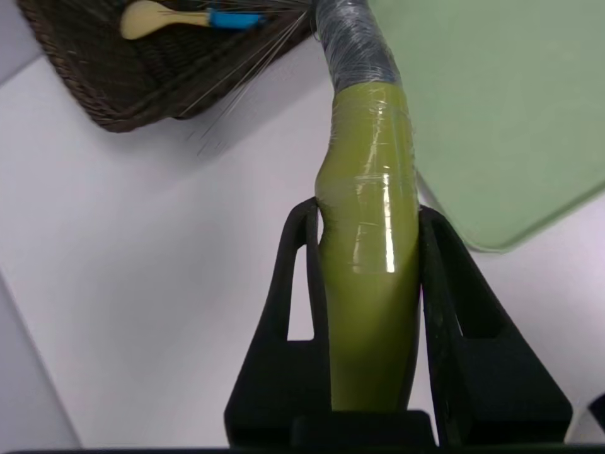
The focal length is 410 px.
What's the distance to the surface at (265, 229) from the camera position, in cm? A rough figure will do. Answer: 40
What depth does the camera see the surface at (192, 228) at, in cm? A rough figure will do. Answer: 42
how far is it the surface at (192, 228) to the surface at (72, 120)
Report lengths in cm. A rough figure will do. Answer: 19
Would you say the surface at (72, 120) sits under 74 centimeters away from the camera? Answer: yep
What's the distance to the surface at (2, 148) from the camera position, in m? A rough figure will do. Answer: 0.48
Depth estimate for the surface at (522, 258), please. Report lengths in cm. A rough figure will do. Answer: 34
